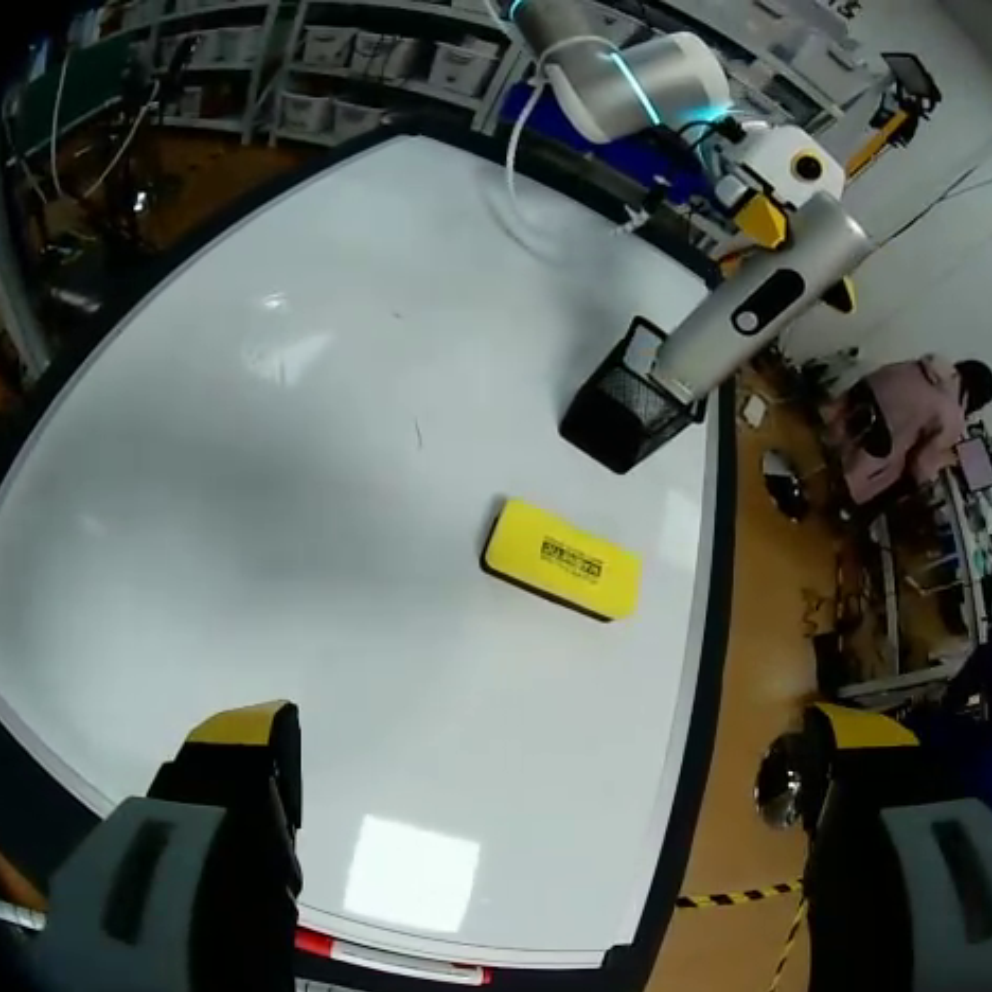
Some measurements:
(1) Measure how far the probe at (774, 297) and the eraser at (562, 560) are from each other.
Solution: 22.0cm
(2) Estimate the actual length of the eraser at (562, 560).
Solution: 11.4cm
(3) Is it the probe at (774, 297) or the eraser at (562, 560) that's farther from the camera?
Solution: the eraser
